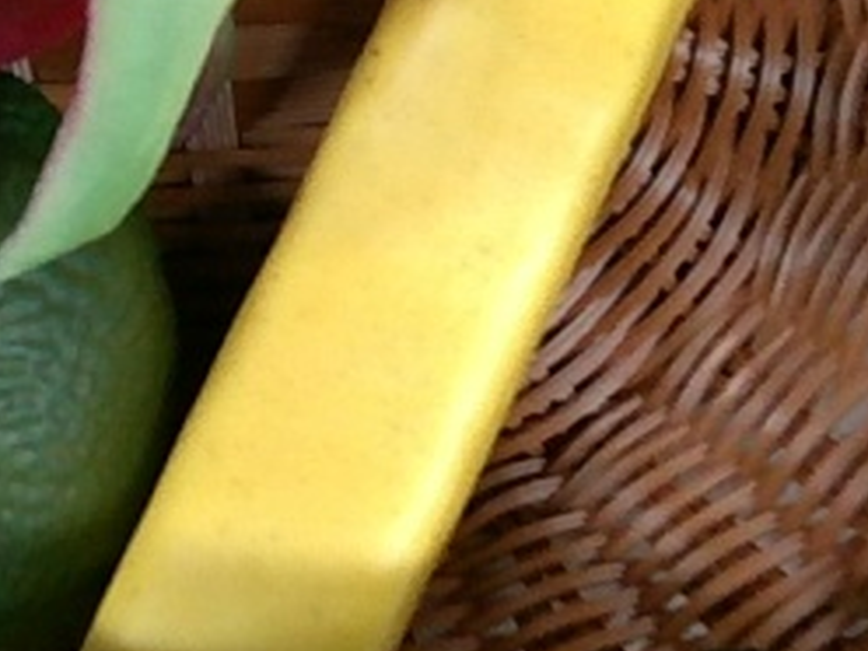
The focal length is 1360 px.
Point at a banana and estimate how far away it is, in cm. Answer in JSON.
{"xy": [351, 407], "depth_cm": 15.1}
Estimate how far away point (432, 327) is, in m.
0.152
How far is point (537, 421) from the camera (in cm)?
20.3
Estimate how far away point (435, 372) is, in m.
0.151
